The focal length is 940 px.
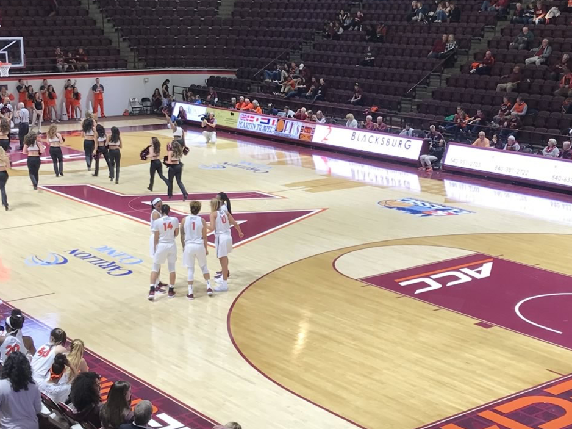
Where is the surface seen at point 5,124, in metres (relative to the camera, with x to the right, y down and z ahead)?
(-6.54, -2.11, 22.75)

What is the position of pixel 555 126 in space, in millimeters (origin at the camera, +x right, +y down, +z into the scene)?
(7571, -2464, 26089)

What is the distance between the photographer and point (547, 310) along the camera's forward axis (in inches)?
573

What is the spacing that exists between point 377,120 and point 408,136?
2111 mm

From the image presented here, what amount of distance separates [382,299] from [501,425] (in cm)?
488

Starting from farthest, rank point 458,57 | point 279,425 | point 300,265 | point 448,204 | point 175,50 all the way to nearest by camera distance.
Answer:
1. point 175,50
2. point 458,57
3. point 448,204
4. point 300,265
5. point 279,425

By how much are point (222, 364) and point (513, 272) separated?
20.9ft

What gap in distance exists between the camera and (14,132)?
102 ft

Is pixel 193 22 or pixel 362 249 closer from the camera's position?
pixel 362 249

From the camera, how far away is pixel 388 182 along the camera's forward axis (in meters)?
25.4

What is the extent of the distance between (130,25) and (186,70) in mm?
3395

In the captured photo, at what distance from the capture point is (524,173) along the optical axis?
964 inches

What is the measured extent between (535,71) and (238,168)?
942 cm

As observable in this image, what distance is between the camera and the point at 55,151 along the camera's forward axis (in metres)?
25.2

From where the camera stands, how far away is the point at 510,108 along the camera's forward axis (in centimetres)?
2740

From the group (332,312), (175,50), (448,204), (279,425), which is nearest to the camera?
(279,425)

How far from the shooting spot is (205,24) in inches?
1670

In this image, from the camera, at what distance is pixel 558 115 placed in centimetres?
2615

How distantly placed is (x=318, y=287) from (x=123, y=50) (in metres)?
27.0

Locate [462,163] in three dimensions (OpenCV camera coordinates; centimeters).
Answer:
(498, -142, 2636)

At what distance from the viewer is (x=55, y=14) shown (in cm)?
3984

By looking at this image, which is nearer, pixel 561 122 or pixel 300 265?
pixel 300 265
